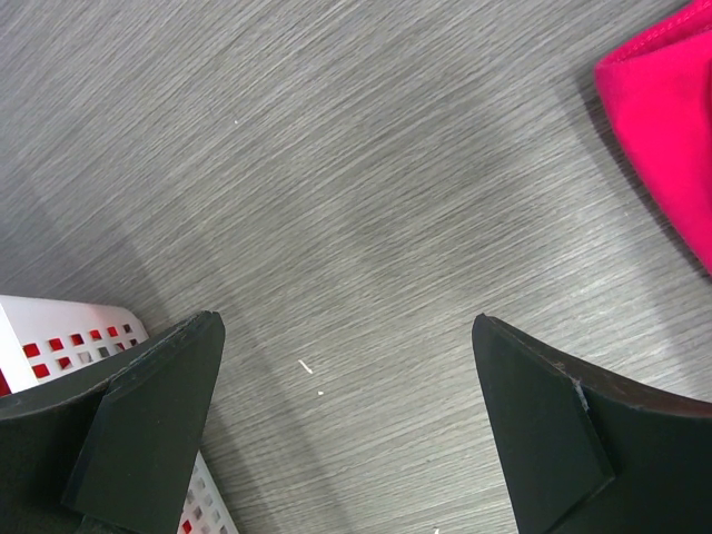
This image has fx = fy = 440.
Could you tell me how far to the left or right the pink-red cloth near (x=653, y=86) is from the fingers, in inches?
Probably 4.5 in right.
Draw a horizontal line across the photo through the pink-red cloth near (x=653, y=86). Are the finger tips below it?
Yes.
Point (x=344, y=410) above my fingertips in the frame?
No.
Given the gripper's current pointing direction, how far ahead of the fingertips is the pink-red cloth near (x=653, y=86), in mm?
That'd be 74 mm.
